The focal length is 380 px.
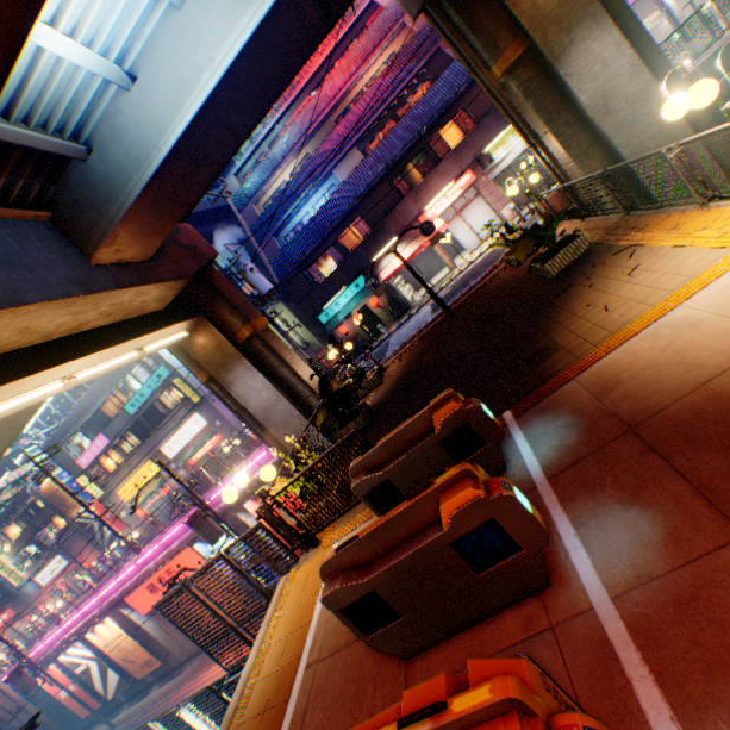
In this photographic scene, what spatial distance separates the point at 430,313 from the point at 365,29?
22030mm

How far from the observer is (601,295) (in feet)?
21.9

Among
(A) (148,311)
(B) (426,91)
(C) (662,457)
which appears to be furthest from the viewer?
(B) (426,91)

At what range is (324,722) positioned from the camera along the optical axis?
3.93 m

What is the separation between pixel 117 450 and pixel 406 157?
111ft

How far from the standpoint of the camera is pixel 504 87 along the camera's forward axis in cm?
1107

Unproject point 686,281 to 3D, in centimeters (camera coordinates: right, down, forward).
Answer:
(434, -113, 520)

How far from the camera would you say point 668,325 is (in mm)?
4769

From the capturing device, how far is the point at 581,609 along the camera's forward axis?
296 cm

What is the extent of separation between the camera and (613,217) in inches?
370

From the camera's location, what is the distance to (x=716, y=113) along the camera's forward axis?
11.9 m

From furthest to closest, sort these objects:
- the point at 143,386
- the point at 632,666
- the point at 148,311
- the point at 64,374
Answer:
the point at 143,386, the point at 148,311, the point at 64,374, the point at 632,666

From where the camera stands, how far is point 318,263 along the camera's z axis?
26.5 meters

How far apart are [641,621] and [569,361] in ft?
12.6

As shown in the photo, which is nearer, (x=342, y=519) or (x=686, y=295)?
(x=686, y=295)

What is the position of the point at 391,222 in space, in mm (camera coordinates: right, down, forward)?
(1596, -8810, 23361)

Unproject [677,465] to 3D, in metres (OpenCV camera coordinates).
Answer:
(2.66, 0.85, 3.30)

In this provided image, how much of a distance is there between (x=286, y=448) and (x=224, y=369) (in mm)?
3928

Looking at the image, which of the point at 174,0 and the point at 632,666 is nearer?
the point at 632,666

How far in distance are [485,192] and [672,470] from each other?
2359 centimetres

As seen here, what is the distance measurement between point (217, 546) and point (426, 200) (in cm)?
2239

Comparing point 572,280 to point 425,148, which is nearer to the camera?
point 572,280

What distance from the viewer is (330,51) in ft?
85.9
